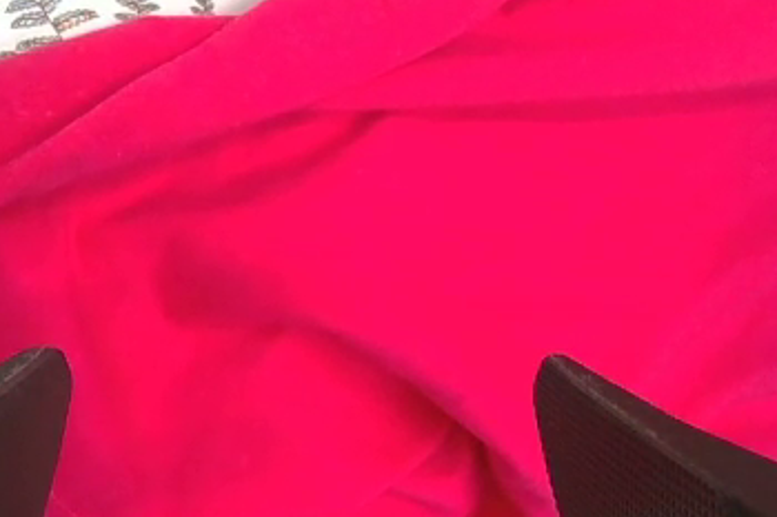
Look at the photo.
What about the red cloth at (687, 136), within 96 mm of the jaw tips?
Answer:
No.
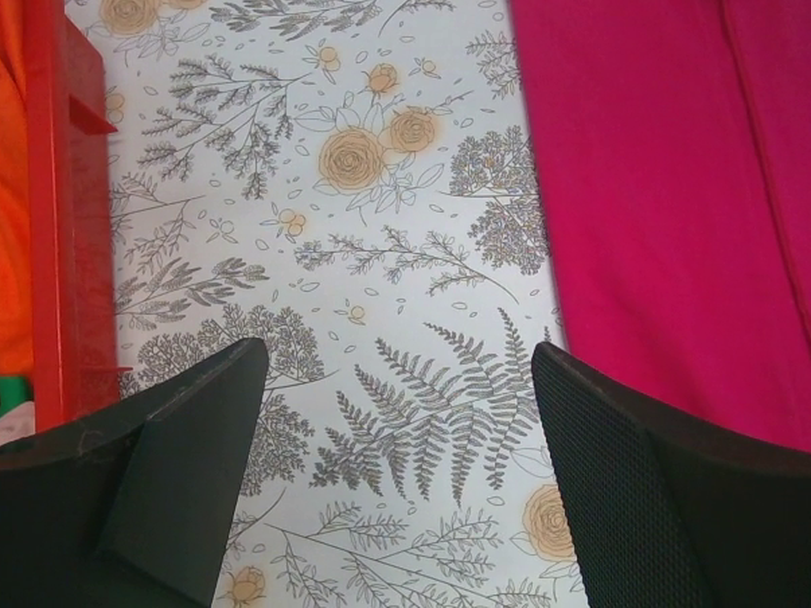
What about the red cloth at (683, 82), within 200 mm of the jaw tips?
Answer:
No.
